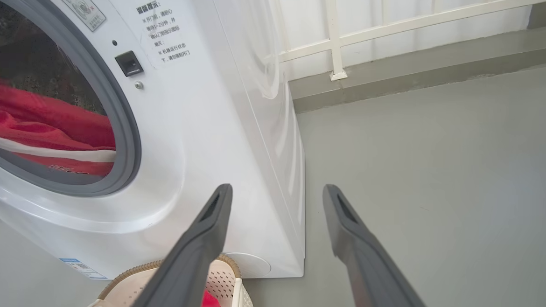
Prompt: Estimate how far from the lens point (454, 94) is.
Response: Around 89.0 centimeters.

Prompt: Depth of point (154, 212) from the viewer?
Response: 38.9 centimeters, roughly.

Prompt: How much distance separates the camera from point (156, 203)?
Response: 37.6 centimeters.

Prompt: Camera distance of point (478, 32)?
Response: Maybe 108.4 centimeters.

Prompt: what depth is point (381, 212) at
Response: I'd say 56.4 centimeters.

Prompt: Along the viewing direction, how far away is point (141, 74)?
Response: Depth: 25.1 centimeters.

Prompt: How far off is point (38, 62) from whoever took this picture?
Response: I'd estimate 54.8 centimeters.

